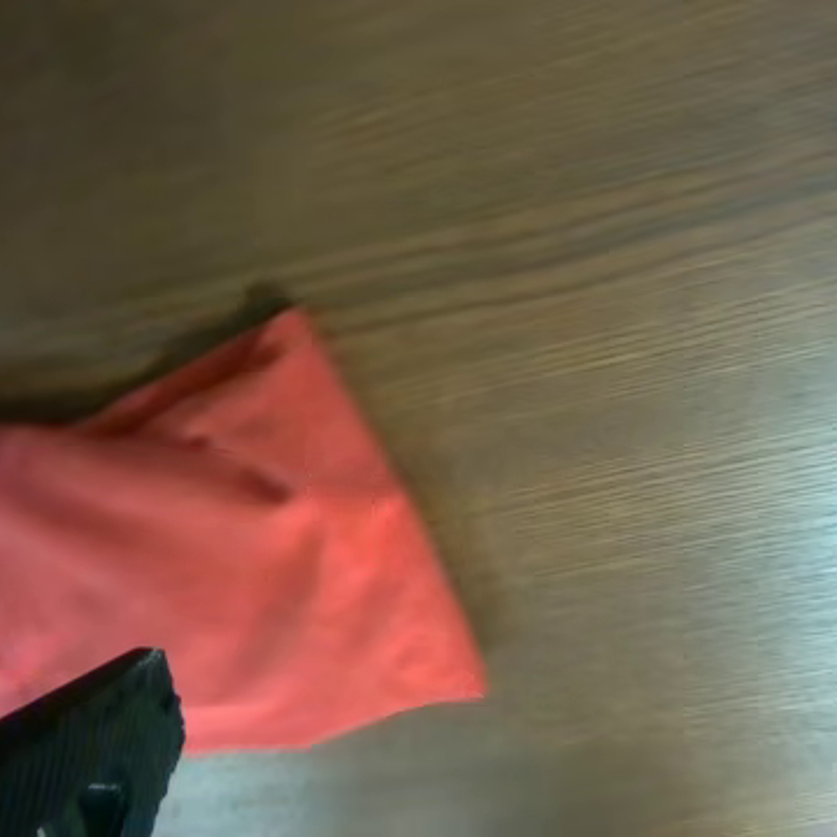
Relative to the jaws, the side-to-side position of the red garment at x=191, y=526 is 4.8 in to the left.
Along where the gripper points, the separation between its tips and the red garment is 6.1 in.
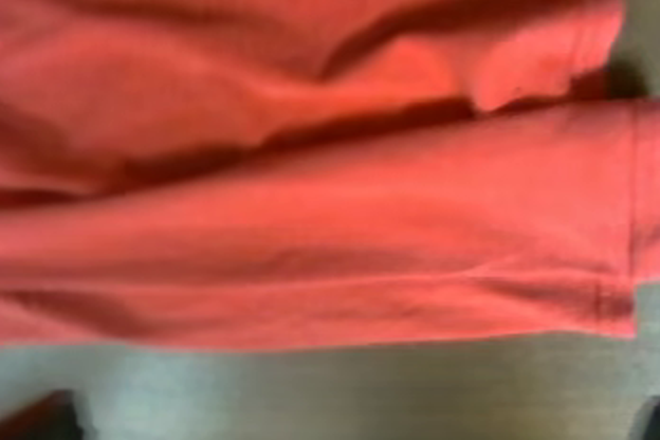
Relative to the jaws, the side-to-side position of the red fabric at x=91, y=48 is 5.3 in to the left.
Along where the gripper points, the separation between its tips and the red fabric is 9.2 in.
